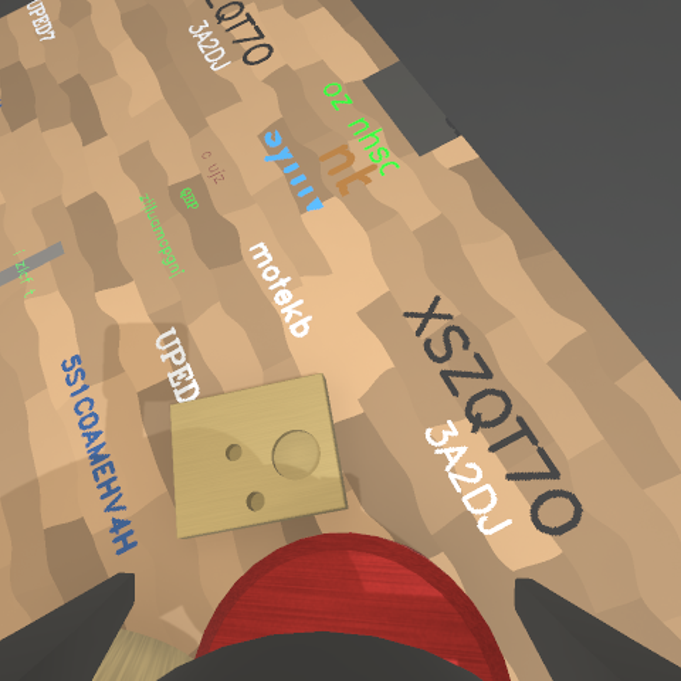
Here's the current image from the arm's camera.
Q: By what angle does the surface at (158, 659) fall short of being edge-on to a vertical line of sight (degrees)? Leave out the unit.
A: 0
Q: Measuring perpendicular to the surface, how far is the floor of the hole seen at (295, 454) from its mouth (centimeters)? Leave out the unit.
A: 0.5
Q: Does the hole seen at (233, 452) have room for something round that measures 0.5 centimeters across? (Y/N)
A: Y
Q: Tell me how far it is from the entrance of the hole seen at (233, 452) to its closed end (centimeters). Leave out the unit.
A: 0.5
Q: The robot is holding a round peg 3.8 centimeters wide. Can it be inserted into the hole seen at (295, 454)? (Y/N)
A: N
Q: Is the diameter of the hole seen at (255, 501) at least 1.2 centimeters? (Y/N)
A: N
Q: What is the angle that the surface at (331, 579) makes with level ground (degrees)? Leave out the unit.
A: 0
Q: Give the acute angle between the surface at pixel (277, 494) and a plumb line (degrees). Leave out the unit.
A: 90
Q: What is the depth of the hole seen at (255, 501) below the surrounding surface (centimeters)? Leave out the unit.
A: 0.7
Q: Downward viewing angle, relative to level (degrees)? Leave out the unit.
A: 67
